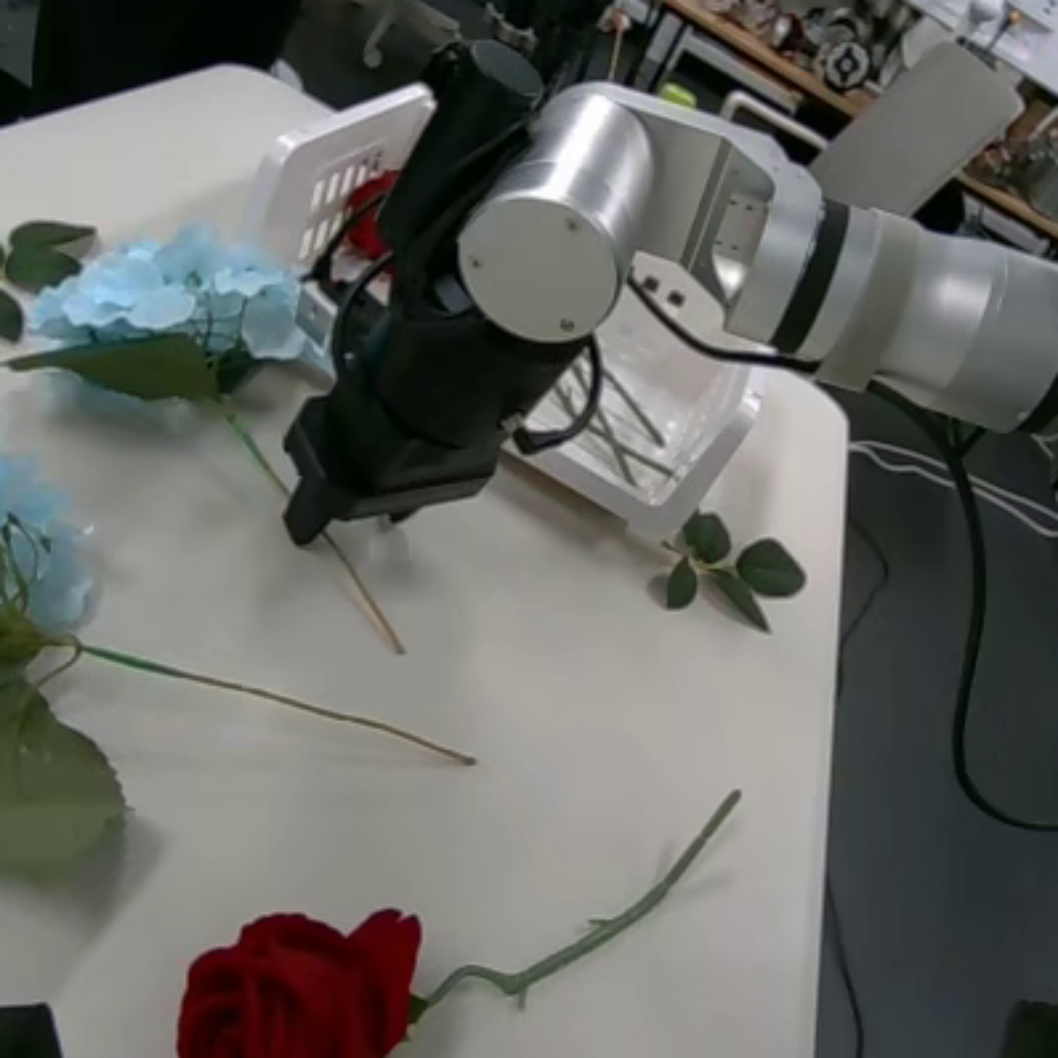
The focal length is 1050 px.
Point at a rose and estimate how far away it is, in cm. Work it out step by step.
Position in the image: (288, 1046)
Edge pixels: (176, 1048), (394, 1048)
Size in the image = 394 - 176 = 218 px
True size ≈ 7.3 cm
Depth = focal length * true size / size in the image = 1050 * 7.3 / 218 = 35.2 cm
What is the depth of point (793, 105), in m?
3.00
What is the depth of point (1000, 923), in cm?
178.5
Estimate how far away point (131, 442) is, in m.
0.59
